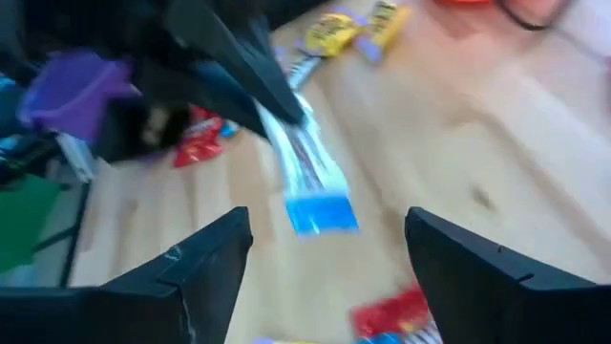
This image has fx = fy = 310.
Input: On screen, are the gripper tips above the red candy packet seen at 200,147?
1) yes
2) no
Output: 2
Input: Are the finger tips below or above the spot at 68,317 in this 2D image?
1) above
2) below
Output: 1
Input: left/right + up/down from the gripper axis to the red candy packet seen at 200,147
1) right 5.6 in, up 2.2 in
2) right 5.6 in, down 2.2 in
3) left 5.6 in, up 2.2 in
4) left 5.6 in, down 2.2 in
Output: 4
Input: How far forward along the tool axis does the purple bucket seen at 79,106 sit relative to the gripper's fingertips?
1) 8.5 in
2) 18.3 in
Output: 1
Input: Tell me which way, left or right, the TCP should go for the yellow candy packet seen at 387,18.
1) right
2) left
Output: 1
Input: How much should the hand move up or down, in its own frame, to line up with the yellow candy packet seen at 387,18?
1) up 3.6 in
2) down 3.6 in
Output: 1
